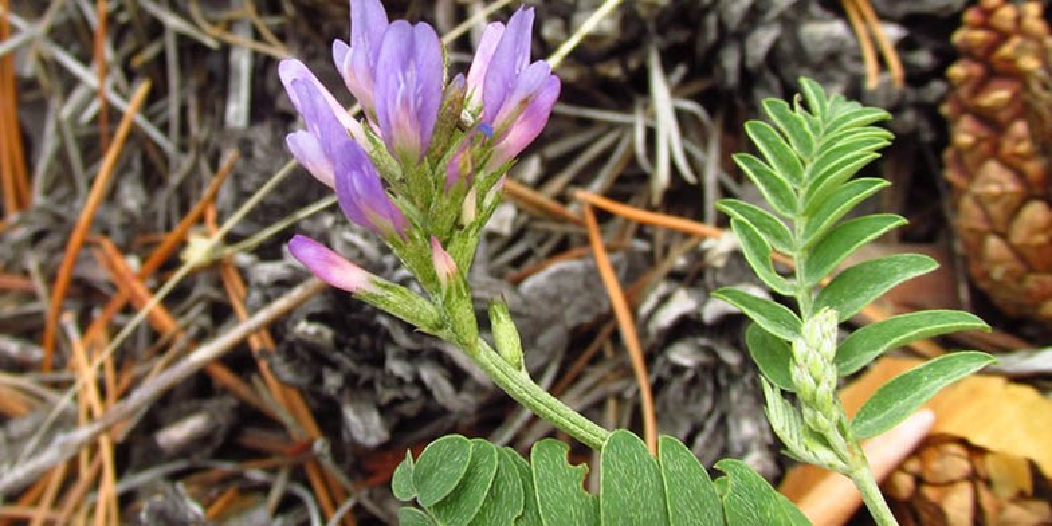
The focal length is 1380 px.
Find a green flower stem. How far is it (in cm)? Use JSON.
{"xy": [537, 397], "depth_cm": 12.7}
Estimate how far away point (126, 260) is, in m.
0.220
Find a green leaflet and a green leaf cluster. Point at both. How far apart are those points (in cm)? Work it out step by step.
Green leaflet: pixel (899, 334), depth ≈ 13.7 cm
Green leaf cluster: pixel (823, 243), depth ≈ 14.9 cm
Difference across the image ≈ 1.1 cm
Depth difference = 14.9 − 13.7 = 1.2 cm
Straight-line distance = √(difference across the image² + depth difference²) = √(1.1² + 1.2²) = 1.6 cm
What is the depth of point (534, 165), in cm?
20.9
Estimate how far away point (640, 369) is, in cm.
18.5
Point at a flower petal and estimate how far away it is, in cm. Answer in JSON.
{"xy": [408, 89], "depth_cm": 12.1}
